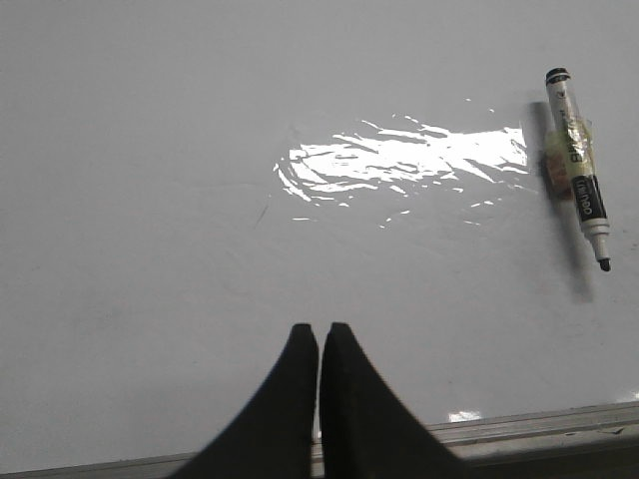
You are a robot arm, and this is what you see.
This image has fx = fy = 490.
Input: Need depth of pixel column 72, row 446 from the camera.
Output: Approx. 25.9 cm.
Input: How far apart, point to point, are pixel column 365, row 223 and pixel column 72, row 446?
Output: Approx. 20.3 cm.
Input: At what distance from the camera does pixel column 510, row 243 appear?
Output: Approx. 30.9 cm.
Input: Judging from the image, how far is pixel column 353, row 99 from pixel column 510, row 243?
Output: Approx. 14.1 cm.
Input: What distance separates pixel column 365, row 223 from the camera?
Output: Approx. 31.0 cm.
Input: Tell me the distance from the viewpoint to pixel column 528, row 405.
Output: Approx. 27.5 cm.
